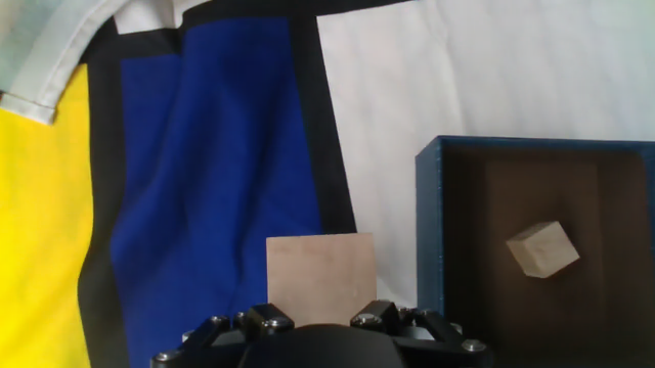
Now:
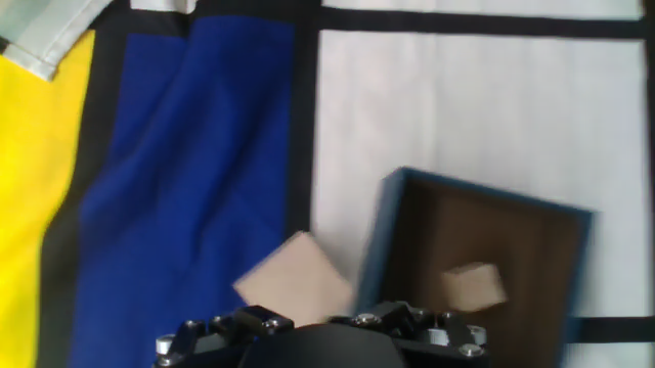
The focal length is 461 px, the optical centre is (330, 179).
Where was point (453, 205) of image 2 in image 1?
[498, 169]
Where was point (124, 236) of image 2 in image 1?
[159, 270]
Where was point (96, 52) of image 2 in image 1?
[92, 85]
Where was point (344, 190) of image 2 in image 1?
[377, 176]
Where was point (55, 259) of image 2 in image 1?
[93, 307]
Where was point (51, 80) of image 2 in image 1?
[52, 122]
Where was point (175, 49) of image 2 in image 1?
[173, 65]
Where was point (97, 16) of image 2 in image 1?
[86, 49]
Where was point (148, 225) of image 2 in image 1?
[182, 253]
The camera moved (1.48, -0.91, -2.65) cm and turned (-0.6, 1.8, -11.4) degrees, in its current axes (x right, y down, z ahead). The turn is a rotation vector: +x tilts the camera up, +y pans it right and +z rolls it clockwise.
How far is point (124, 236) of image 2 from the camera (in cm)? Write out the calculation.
Same point in image 1: (159, 270)
Lens distortion: small
With the camera's turn undone = (159, 270) rotated by (0.6, -1.8, 11.4) degrees = (128, 229)
Disparity in y = 229 - 236 = -7 px, too small to triangulate
Estimated depth ~ 37.8 cm
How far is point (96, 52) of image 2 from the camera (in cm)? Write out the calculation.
Same point in image 1: (92, 85)
Lens distortion: small
With the camera's turn undone = (92, 85) rotated by (0.6, -1.8, 11.4) degrees = (97, 31)
Disparity in y = 31 - 52 = -21 px
Pixels from centre = 31 - 179 = -148 px
Depth = (focal length * move down - pixels from centre * move ahead) / disparity = (461 * (-0.91) - (-148) * (-2.65)) / (-21) = (-419.51 - 392.2) / (-21) = -811.71 / (-21) = 38.7 cm
